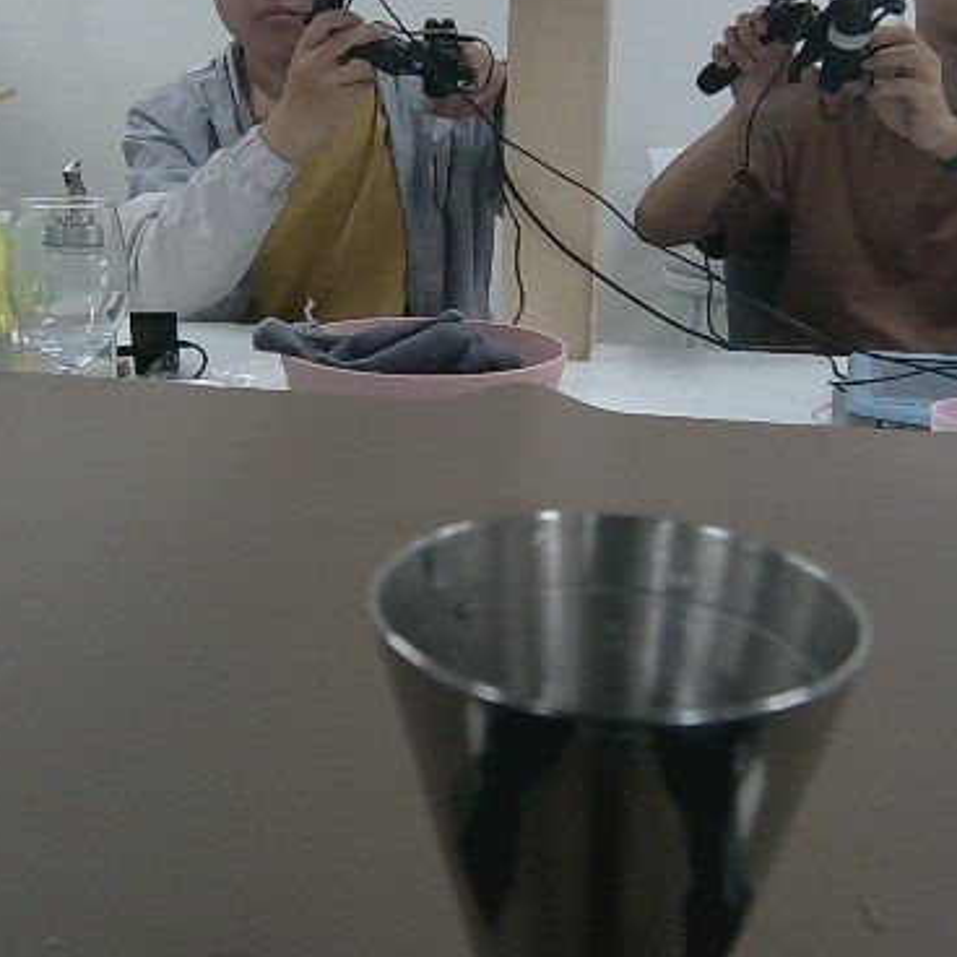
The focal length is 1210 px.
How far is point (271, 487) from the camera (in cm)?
50.6
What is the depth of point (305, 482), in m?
0.515
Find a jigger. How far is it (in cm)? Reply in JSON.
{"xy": [620, 685], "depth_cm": 13.5}
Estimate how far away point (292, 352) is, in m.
0.787
